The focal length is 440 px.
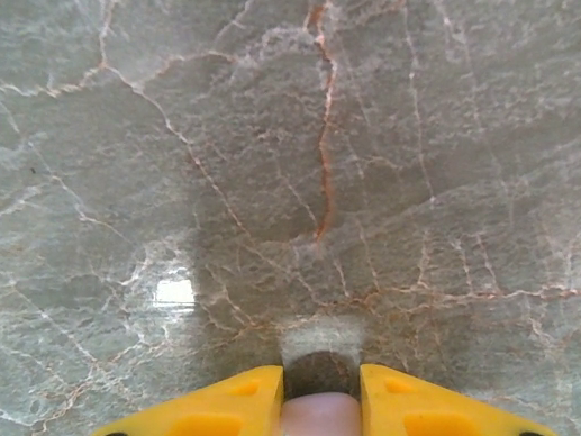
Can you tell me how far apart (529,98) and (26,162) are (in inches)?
3.21

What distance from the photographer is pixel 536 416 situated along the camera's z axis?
0.093 metres

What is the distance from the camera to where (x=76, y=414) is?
0.329 feet

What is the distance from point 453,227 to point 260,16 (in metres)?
0.046

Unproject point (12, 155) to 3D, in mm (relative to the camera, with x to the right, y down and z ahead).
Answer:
(-45, -10, 75)

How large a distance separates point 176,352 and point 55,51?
0.192 feet

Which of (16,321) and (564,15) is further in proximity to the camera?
(16,321)

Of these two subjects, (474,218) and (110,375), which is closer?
(474,218)

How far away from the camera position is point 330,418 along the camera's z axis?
0.085m

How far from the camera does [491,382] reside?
8.9cm

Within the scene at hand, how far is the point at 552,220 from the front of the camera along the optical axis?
73mm

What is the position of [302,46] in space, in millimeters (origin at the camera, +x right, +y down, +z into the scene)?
(2, -25, 64)

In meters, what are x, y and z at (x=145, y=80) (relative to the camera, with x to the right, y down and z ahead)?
(-0.022, -0.021, 0.068)

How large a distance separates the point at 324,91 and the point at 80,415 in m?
0.089

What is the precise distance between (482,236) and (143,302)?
64mm

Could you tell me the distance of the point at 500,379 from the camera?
0.292 feet

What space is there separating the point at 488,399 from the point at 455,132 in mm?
60

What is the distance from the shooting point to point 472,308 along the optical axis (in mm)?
82

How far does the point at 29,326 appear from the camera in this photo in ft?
0.296

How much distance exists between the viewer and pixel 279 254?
0.080 m
